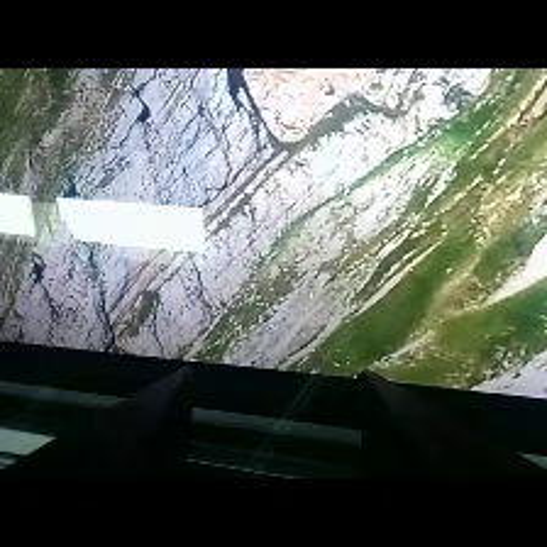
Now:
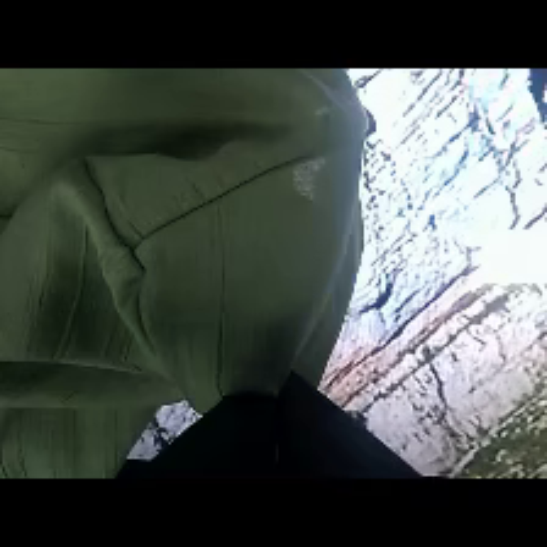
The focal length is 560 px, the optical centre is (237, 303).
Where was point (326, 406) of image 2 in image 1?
on the gripper
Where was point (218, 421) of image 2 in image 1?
on the gripper
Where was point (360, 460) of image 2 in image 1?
on the gripper
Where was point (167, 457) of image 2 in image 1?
on the gripper
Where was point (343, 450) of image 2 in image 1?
on the gripper
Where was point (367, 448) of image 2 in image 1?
on the gripper
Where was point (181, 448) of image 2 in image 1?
on the gripper
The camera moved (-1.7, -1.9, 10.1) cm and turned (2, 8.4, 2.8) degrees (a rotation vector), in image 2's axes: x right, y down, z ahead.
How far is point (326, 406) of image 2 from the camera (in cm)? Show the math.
In image 1: it moves with the camera, so can't triangulate
Estimated depth ≈ 13.4 cm
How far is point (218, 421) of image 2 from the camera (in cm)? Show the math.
In image 1: it moves with the camera, so can't triangulate
Estimated depth ≈ 12.5 cm
